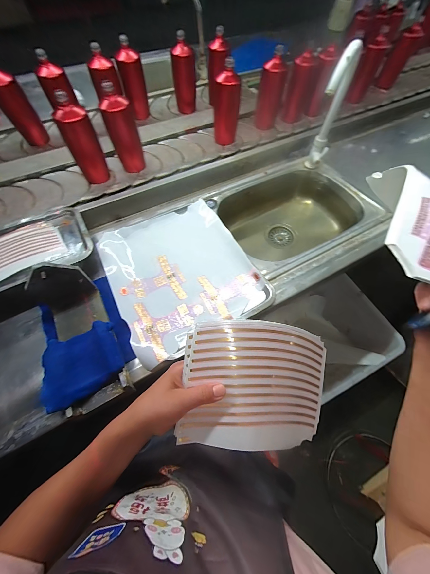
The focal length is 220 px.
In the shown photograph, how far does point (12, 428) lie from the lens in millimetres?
391

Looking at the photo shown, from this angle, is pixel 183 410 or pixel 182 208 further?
pixel 182 208

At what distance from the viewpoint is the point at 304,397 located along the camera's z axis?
355 millimetres

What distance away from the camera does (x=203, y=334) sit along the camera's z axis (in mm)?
295

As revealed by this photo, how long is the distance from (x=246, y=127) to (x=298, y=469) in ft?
4.537

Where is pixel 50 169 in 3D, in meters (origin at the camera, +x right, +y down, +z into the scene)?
(-0.513, -0.366, 0.702)

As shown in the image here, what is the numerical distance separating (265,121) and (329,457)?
134.9cm

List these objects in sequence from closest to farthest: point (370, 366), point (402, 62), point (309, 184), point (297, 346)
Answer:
point (297, 346) < point (309, 184) < point (370, 366) < point (402, 62)

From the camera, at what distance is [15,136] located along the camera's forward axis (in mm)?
818

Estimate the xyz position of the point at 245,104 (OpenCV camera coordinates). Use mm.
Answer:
(130, -774, 955)

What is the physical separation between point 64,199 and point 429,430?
2.982ft

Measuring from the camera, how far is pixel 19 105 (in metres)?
0.672

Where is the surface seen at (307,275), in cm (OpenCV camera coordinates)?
(22.2, -2.9, 53.8)

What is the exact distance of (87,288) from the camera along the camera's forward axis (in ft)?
1.609

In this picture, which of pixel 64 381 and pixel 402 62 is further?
pixel 402 62

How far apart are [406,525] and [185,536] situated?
261 mm

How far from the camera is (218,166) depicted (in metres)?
0.707

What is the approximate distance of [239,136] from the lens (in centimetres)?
80.1

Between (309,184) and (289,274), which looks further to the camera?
(309,184)

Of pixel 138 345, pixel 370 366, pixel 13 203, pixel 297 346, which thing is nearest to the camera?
pixel 297 346

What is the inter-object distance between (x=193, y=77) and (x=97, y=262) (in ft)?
2.523

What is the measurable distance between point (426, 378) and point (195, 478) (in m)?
0.307

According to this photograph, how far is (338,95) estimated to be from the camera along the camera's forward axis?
0.596m
